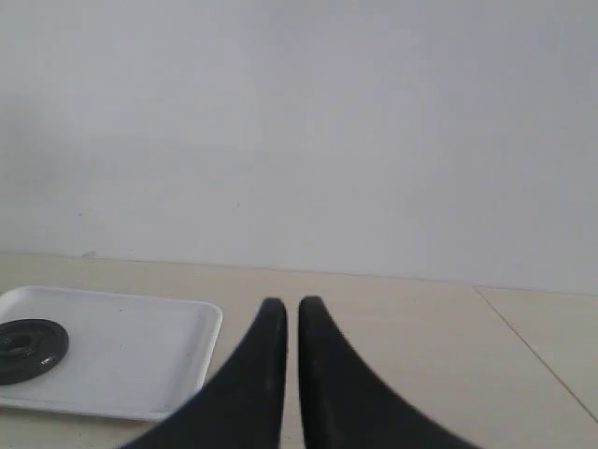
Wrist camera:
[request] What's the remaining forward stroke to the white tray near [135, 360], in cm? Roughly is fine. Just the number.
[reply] 28
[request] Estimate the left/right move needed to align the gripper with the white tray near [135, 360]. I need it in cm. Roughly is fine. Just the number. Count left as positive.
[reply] 16
